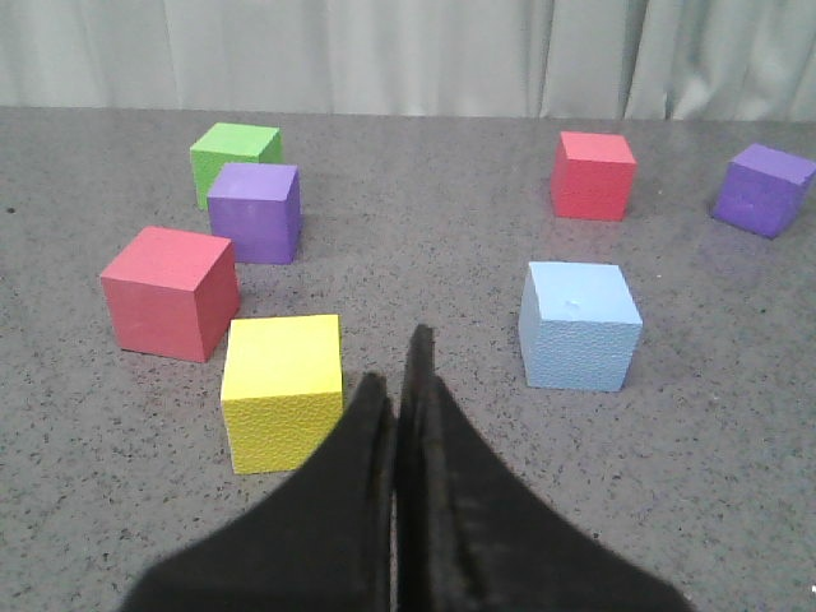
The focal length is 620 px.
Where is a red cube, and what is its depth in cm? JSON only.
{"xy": [171, 286], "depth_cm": 37.8}
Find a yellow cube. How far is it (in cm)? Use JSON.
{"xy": [282, 388], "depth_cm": 31.5}
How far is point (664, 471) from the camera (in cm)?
35.8
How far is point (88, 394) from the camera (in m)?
0.386
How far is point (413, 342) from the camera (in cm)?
12.8
